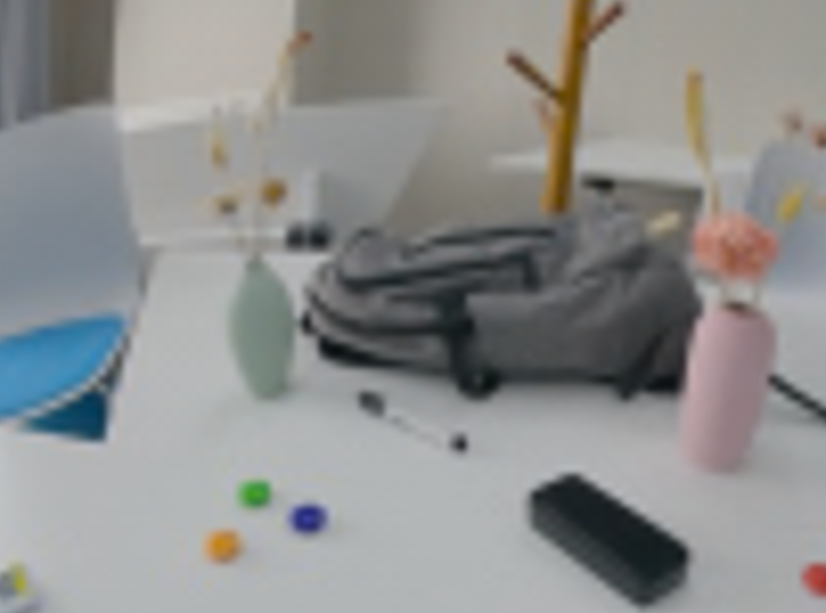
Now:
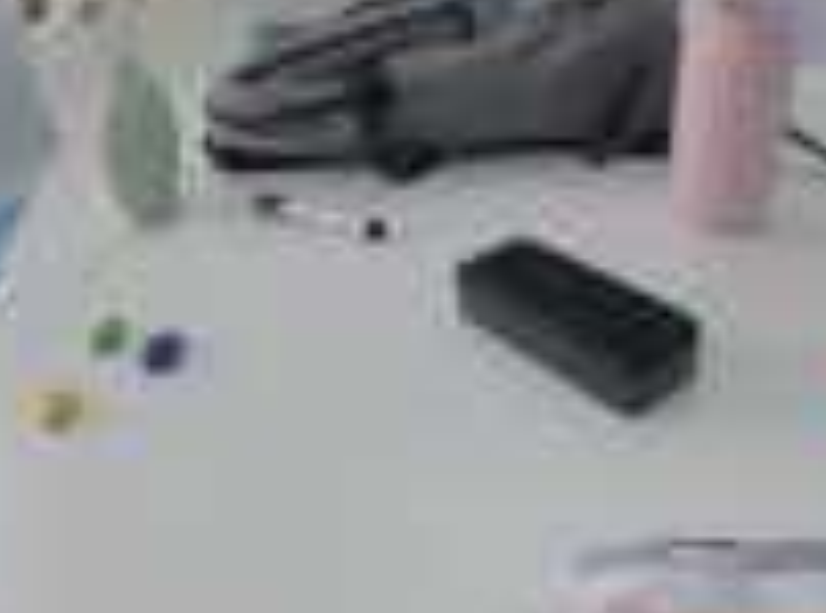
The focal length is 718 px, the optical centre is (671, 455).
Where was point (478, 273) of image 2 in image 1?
[543, 498]
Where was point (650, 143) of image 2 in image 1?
[666, 382]
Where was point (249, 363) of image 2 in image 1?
[377, 540]
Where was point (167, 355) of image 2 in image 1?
[310, 522]
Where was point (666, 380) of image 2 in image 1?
[667, 583]
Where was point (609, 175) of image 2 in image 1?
[633, 409]
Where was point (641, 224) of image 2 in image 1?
[656, 458]
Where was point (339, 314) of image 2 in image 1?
[440, 512]
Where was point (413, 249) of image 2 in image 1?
[488, 463]
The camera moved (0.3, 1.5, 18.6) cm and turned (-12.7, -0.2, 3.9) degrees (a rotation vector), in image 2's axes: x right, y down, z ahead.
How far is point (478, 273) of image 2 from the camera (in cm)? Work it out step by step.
Same point in image 1: (543, 498)
Lens distortion: too large to triangulate
Depth ≈ 34.7 cm
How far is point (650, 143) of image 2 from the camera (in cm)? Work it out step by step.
Same point in image 1: (666, 382)
Lens distortion: too large to triangulate
Depth ≈ 57.7 cm
